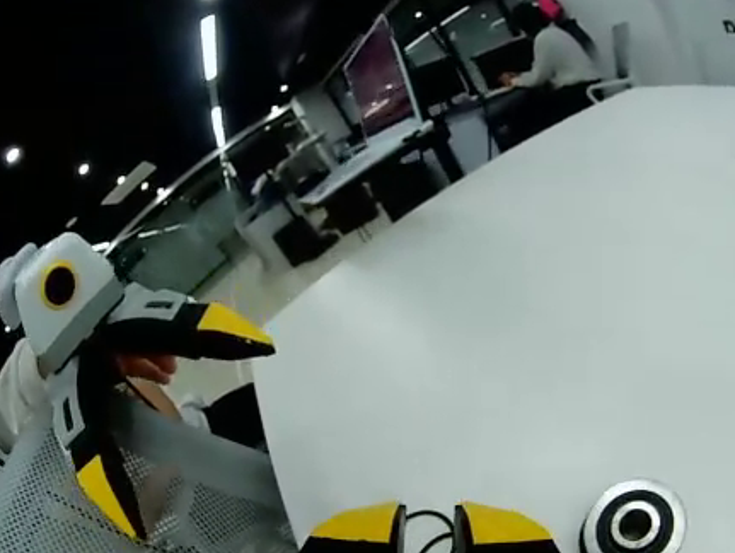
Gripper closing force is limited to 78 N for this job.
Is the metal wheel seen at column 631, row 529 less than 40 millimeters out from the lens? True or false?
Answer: false
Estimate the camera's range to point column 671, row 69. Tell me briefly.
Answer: 1216 millimeters, roughly.
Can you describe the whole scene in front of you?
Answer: You are looking across a white tabletop with a round metal part near the bottom right and yellow-tipped gripper jaws at the bottom edge. Another gripper with black and yellow fingers is on the left. Behind the table is an office with desks, a large monitor and a person sitting at a desk, under a dark ceiling with lights.
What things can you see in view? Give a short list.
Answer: White table, round metal part, yellow-tipped grippers, monitor, desks, seated person, ceiling lights
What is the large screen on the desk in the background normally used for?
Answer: Displaying images from a computer
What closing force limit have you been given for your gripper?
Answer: 78 N
